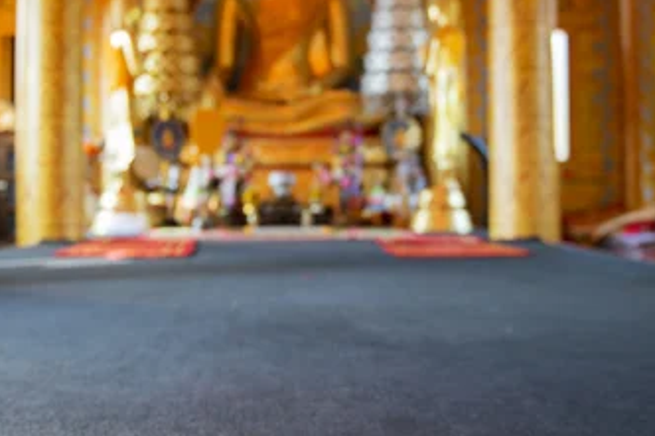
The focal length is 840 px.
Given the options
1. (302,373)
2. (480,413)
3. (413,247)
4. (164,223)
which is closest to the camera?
(480,413)

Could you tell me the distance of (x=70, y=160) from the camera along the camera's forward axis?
8509 millimetres

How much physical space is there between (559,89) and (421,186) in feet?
9.54

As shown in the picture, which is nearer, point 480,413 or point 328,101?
point 480,413

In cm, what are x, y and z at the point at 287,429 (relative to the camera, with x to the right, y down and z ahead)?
(-9, 46, 185)

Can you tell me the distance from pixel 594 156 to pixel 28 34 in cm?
855

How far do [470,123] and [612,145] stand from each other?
7.35 feet

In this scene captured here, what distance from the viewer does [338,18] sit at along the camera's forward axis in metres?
14.9

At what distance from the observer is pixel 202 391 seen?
2.18 m

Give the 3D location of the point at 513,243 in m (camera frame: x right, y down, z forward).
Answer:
(1.77, 0.24, 8.14)

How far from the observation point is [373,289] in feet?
14.6

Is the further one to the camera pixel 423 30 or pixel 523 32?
pixel 423 30

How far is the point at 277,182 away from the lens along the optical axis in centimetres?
1240

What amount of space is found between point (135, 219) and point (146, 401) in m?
7.74

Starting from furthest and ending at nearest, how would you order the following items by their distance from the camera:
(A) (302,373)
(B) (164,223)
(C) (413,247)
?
(B) (164,223) > (C) (413,247) > (A) (302,373)

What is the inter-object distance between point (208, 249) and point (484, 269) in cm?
293

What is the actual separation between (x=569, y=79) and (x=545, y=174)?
5.05m

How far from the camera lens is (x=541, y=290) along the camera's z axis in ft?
14.4

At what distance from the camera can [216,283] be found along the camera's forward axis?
4.73 metres

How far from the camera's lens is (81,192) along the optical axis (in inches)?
346

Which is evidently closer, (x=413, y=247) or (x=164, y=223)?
(x=413, y=247)

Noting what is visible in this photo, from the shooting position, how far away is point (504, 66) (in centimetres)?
846

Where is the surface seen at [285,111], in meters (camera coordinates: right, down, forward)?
(-0.69, -1.72, 13.42)
